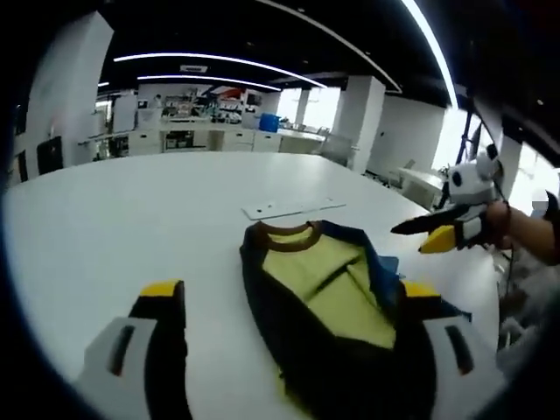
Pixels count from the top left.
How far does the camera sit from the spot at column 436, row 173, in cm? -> It's 351 cm away.
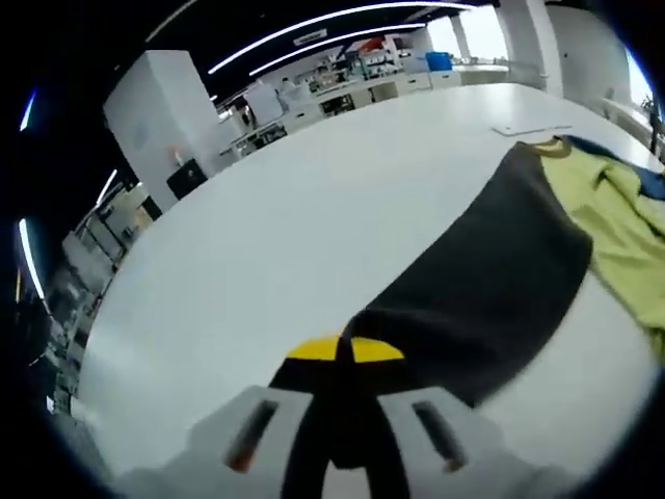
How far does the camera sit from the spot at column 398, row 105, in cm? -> It's 61 cm away.
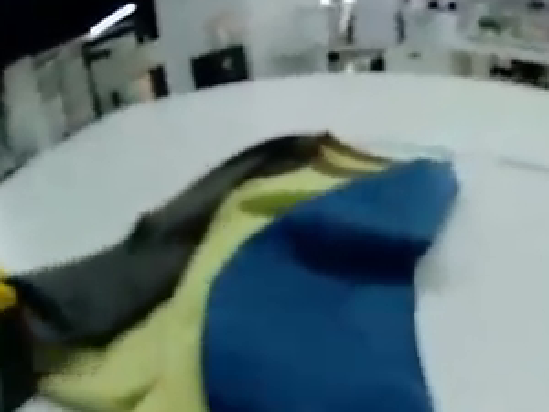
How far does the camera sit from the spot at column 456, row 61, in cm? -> It's 219 cm away.
